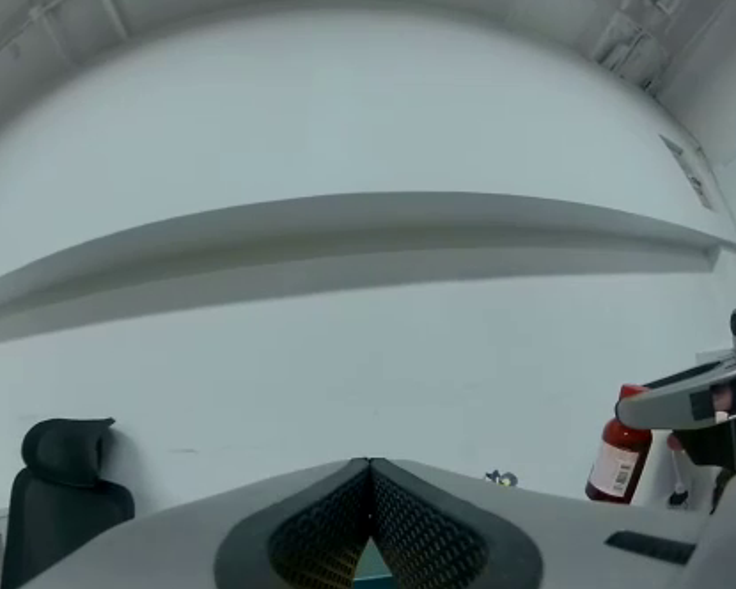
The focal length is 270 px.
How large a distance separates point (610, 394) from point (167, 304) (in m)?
1.309

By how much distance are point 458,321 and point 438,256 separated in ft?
0.612

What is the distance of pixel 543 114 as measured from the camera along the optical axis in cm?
78.4

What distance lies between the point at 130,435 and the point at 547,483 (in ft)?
3.571

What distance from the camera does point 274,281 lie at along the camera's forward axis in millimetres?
651

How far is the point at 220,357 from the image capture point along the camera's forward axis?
1.886ft

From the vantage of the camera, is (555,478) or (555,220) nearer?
(555,478)

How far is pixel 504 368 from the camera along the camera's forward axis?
624 mm

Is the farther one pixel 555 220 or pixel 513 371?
pixel 555 220

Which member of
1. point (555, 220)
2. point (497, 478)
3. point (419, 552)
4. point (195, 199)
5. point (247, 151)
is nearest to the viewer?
point (419, 552)

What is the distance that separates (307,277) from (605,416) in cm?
96.0

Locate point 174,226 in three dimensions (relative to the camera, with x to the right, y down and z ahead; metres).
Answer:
(-0.437, -0.164, 0.531)

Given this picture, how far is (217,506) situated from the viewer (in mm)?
59

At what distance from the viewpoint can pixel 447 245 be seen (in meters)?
0.729

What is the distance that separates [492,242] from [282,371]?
675 millimetres

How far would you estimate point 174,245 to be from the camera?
59.6 centimetres

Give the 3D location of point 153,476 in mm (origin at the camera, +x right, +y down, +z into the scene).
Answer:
(-525, 425, 454)

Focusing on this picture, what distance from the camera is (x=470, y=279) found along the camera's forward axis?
0.701 m

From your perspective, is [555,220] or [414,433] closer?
[414,433]

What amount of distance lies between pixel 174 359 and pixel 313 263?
1.387ft

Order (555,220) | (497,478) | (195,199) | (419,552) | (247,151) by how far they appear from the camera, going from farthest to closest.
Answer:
(555,220), (247,151), (195,199), (497,478), (419,552)

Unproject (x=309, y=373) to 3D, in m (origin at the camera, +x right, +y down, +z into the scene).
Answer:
(-0.134, 0.178, 0.582)

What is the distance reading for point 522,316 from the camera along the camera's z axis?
26.72 inches
